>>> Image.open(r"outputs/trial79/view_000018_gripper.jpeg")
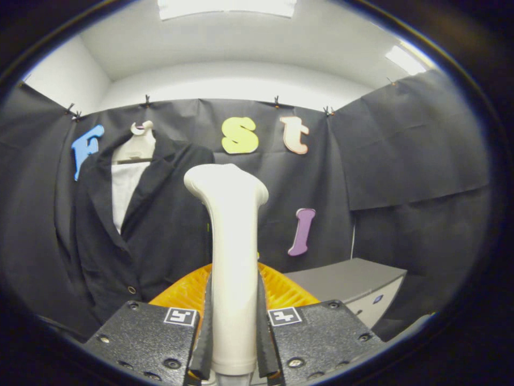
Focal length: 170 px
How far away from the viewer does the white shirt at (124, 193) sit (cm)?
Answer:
30.9 cm
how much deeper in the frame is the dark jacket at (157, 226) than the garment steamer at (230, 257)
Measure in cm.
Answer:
20.9 cm
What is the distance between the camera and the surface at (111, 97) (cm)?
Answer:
96.2 cm
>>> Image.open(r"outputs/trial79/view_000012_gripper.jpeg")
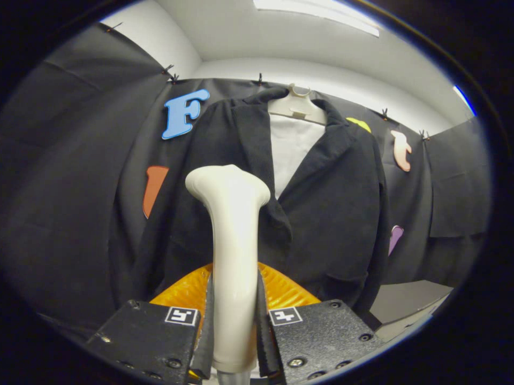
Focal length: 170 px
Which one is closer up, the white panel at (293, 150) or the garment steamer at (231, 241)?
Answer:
The garment steamer
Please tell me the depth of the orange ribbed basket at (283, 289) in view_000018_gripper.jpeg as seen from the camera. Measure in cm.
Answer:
9.2 cm
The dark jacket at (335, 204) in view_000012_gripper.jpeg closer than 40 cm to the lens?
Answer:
Yes
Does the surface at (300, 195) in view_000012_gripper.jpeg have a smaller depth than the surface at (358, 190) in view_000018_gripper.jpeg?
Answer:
Yes
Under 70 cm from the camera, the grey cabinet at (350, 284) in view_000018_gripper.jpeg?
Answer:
Yes
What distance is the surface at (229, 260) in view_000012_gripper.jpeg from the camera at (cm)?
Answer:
10.6 cm
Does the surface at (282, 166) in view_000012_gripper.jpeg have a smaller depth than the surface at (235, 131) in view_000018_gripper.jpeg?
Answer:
Yes
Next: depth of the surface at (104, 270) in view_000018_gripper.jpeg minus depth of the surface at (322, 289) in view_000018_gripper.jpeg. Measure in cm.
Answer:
-19.5 cm
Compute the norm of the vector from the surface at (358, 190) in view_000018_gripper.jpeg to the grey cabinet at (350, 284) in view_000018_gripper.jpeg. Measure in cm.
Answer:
64.6 cm
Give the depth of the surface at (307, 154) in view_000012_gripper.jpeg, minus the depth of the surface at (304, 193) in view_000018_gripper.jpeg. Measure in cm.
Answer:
-63.7 cm
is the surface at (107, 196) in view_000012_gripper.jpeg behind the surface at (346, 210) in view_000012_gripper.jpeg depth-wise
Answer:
Yes
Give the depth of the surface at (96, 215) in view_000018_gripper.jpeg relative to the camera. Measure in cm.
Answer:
26.6 cm
